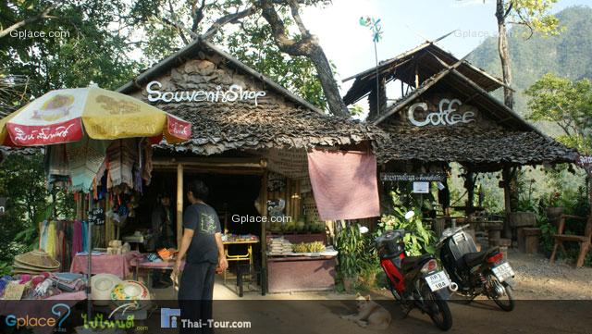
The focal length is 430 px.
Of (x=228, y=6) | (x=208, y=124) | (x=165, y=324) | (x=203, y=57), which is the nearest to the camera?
(x=165, y=324)

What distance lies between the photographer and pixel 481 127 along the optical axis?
1316 centimetres

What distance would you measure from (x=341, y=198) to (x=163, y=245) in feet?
12.8

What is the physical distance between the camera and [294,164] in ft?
28.1

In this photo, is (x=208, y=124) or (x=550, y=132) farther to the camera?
(x=550, y=132)

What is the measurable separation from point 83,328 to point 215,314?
1955 millimetres

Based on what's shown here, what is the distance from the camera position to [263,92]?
9.88m

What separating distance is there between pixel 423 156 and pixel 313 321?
581 cm

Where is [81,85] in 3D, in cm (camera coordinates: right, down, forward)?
(-702, -267, 1412)

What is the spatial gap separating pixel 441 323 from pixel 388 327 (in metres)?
0.67

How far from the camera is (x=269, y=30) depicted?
19172 mm

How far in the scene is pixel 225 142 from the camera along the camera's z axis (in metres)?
7.08

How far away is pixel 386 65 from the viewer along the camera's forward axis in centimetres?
1430

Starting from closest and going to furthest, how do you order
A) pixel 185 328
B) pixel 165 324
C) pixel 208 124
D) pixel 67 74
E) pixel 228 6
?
pixel 185 328 → pixel 165 324 → pixel 208 124 → pixel 67 74 → pixel 228 6

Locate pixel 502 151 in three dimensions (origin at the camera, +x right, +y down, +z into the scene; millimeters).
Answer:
(5335, -406, 11109)

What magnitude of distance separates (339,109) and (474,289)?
8.81m

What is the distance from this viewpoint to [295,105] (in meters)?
9.90

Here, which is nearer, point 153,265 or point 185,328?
point 185,328

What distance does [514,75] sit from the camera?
63938mm

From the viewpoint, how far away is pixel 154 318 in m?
5.98

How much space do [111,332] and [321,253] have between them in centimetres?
390

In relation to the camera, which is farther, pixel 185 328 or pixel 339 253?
pixel 339 253

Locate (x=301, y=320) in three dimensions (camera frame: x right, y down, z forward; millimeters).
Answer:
(72, 2169, 6082)
